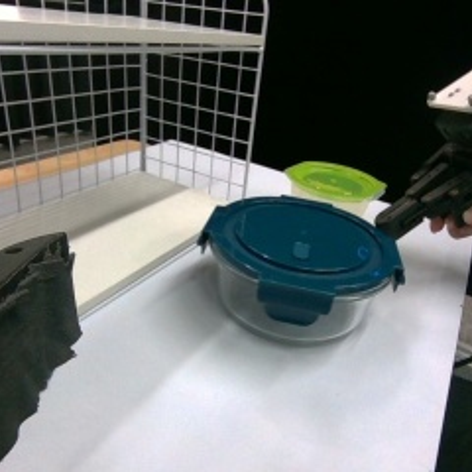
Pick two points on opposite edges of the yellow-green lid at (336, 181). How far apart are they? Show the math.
Actual size ≈ 10.8 cm
Edges: (289, 177), (385, 187)
Size in the image = √((385 − 289)² + (187 − 177)²) = 97 px
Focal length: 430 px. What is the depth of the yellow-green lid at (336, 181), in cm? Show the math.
Distance = focal length × actual size ÷ size in the image = 430 × 10.8 ÷ 97 = 47.9 cm
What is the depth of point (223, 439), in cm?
24.4
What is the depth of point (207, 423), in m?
0.253
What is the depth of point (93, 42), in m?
0.246
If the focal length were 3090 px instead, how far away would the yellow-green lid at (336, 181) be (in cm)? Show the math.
Distance = focal length × actual size ÷ size in the image = 3090 × 10.8 ÷ 97 = 344.0 cm
